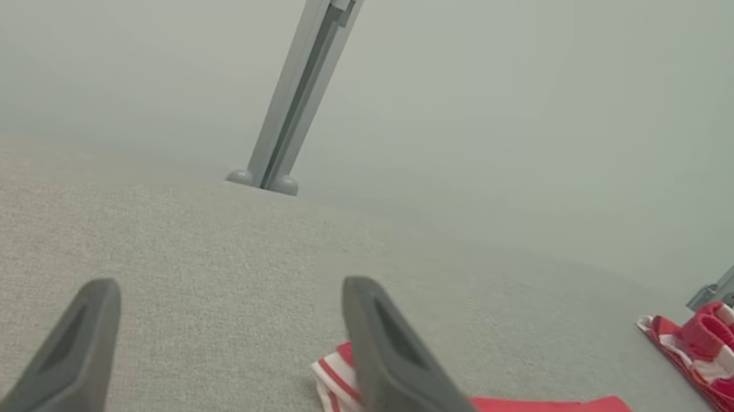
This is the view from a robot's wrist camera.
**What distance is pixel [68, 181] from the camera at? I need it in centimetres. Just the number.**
37.8

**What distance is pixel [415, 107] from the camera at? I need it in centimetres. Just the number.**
83.4

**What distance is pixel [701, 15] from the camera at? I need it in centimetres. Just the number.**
88.6

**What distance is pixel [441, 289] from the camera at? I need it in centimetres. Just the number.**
46.1

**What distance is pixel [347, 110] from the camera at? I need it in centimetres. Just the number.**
80.7

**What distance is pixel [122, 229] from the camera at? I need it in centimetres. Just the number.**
34.8

